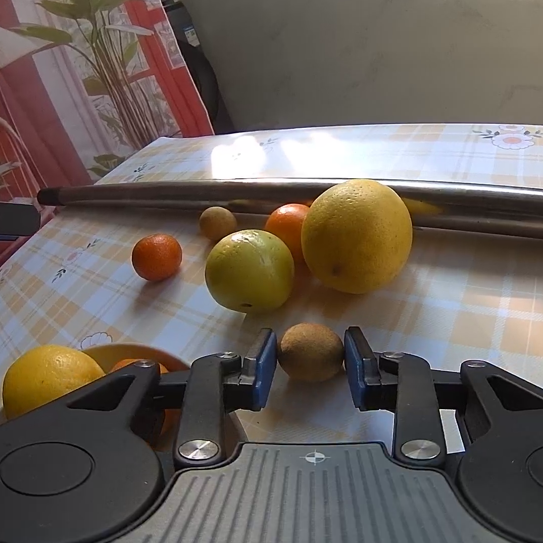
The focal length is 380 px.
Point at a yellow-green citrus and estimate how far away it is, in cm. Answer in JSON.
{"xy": [249, 270], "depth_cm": 18.6}
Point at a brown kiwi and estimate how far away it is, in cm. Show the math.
Location: (311, 358)
Opposite edges: (308, 382), (313, 323)
Size in the image = √((313 - 308)² + (382 - 323)²) = 59 px
Actual size ≈ 2.2 cm
Depth = focal length × actual size / size in the image = 380 × 2.2 / 59 = 14.2 cm
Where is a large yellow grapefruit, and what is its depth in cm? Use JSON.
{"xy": [356, 235], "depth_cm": 17.0}
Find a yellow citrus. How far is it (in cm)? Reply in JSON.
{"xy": [52, 376], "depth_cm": 13.7}
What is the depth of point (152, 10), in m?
0.810
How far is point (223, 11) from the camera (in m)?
1.365
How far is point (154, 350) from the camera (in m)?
0.166
